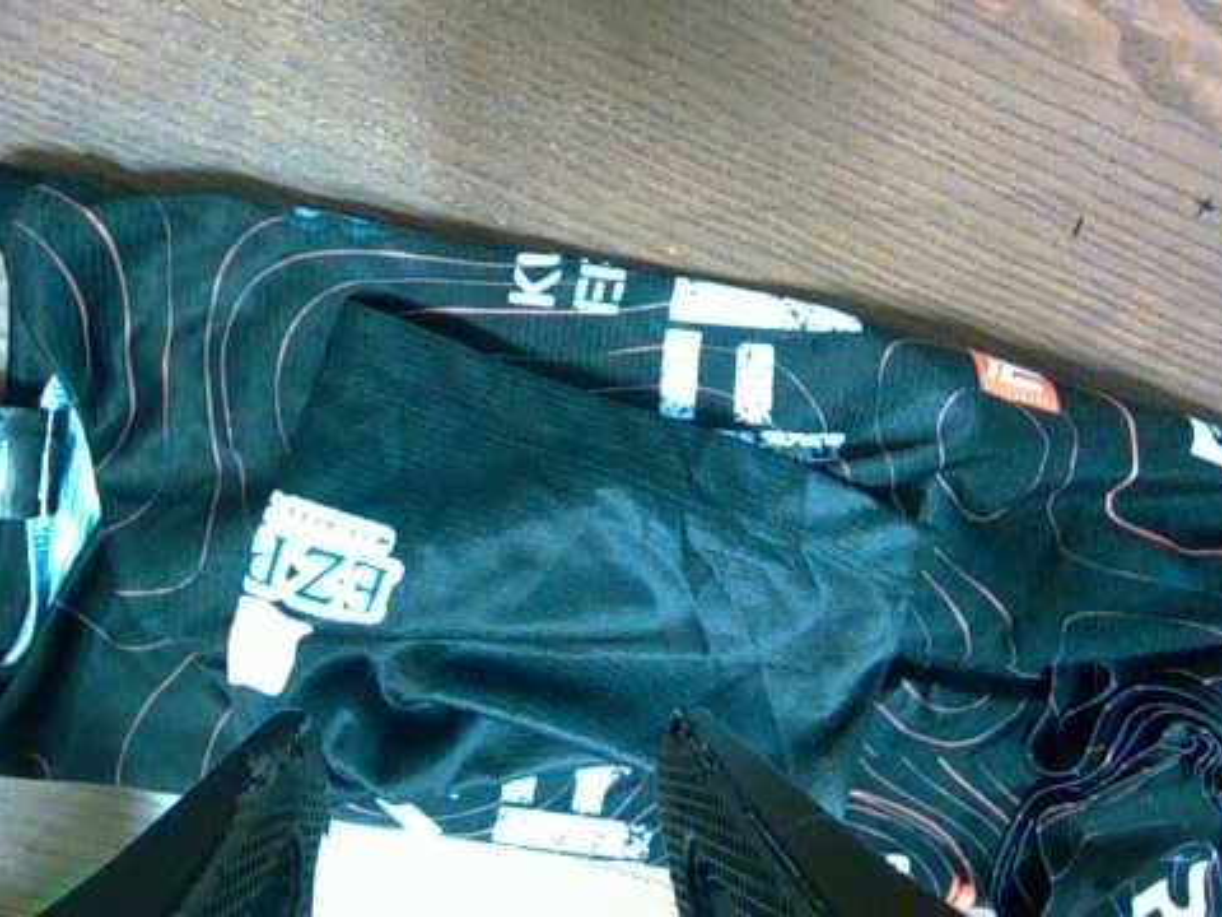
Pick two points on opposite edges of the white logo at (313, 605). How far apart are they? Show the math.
True size ≈ 3.2 cm
Edges: (245, 583), (371, 624)
Apparent size = √((371 - 245)² + (624 - 583)²) = 133 px
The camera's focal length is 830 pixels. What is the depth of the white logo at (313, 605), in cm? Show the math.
Distance = focal length × true size / apparent size = 830 × 3.2 / 133 = 20.0 cm
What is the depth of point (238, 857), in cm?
6.6
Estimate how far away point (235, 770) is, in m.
0.075
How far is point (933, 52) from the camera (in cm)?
21.0
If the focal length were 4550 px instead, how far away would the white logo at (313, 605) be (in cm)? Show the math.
Distance = focal length × true size / apparent size = 4550 × 3.2 / 133 = 109.5 cm
